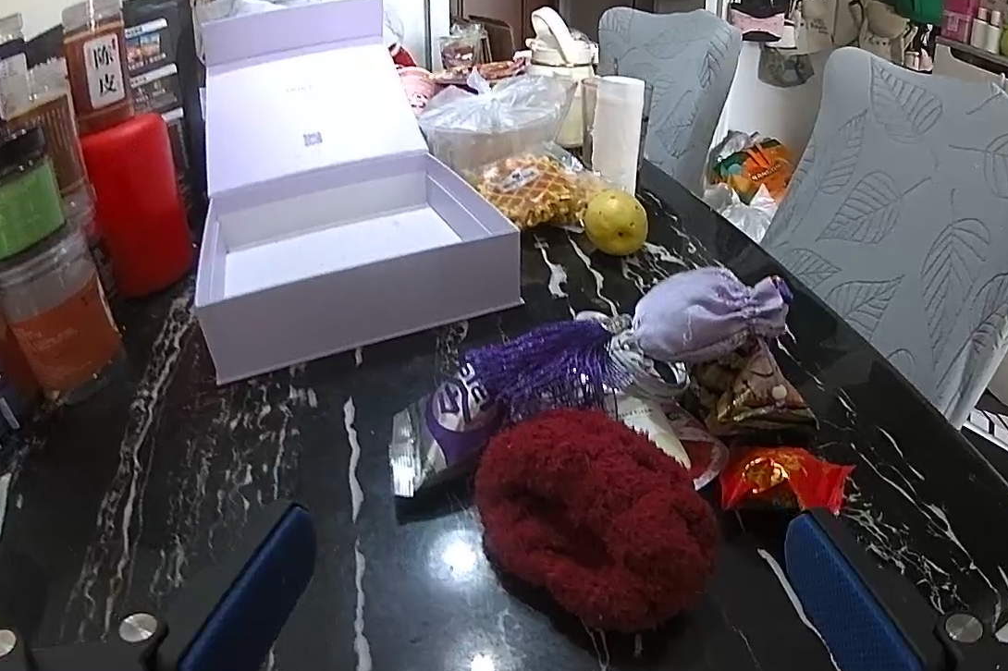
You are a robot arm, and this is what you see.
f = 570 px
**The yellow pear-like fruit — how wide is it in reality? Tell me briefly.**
The yellow pear-like fruit: about 0.055 metres.

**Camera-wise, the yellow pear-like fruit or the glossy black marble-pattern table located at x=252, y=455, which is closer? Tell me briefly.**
Looks like the glossy black marble-pattern table.

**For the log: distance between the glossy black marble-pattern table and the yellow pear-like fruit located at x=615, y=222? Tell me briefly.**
Around 0.317 metres, point to point.

